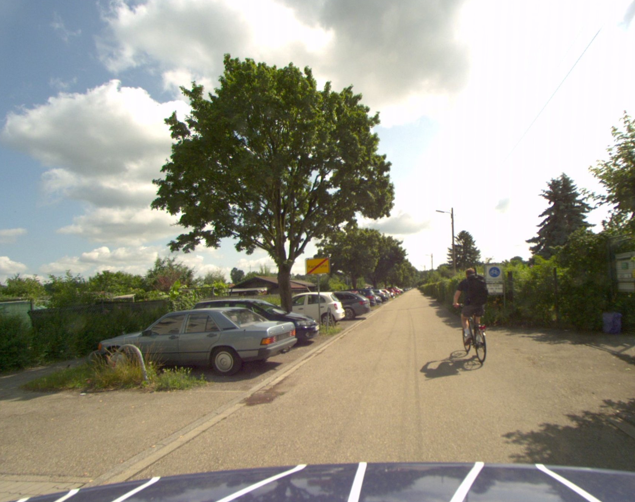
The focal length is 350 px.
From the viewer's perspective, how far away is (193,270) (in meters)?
31.7

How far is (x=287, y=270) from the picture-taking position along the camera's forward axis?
13308 millimetres

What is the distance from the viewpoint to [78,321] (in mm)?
10813

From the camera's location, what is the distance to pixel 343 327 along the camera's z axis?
15055mm

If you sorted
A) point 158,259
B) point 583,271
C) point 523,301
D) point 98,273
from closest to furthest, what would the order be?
point 583,271 → point 523,301 → point 158,259 → point 98,273

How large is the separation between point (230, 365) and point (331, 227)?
31.0 feet

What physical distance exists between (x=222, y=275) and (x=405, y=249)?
2088 cm

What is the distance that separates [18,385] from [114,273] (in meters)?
44.9

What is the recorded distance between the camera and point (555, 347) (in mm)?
7334

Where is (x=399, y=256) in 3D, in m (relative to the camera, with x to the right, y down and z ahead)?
(10.03, 0.65, 40.55)

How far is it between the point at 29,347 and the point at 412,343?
32.8 feet

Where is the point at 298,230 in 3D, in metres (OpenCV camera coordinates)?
(-0.75, -0.91, 16.37)

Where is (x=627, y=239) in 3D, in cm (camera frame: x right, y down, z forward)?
(376, -15, 375)

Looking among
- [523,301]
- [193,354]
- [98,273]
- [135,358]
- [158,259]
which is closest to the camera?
[135,358]

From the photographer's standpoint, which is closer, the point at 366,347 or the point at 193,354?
the point at 193,354

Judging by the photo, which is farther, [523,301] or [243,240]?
[243,240]

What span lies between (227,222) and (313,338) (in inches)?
229

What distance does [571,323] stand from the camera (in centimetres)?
876

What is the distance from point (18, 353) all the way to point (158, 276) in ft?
67.2

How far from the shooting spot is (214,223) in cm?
1275

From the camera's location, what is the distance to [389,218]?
15.0 meters

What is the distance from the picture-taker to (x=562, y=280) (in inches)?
362

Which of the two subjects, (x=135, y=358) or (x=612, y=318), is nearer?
(x=135, y=358)
